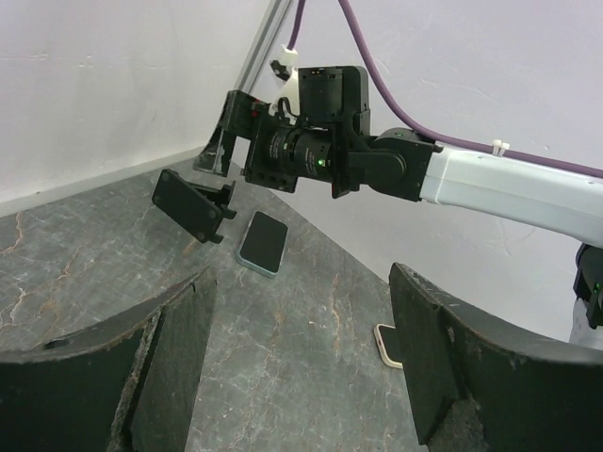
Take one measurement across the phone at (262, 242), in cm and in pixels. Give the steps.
Physical size ~ 7.2 cm
Endpoints: (245, 235), (283, 252)
Apparent size = sqrt((283 - 245)**2 + (252 - 235)**2) = 42 px
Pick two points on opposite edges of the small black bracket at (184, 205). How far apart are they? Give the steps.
Physical size ~ 13.2 cm
Endpoints: (153, 199), (235, 215)
Apparent size = sqrt((235 - 153)**2 + (215 - 199)**2) = 84 px
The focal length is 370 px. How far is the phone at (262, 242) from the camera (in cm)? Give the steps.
Distance = focal length * physical size / apparent size = 370 * 7.2 / 42 = 63.4 cm
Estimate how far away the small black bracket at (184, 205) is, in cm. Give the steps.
Distance = focal length * physical size / apparent size = 370 * 13.2 / 84 = 58.1 cm
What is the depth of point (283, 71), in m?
0.44
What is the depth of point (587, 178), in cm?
31.3
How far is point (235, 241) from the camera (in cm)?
62.2
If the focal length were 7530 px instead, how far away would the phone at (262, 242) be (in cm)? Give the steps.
Distance = focal length * physical size / apparent size = 7530 * 7.2 / 42 = 1290.9 cm
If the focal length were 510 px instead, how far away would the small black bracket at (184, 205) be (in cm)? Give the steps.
Distance = focal length * physical size / apparent size = 510 * 13.2 / 84 = 80.1 cm
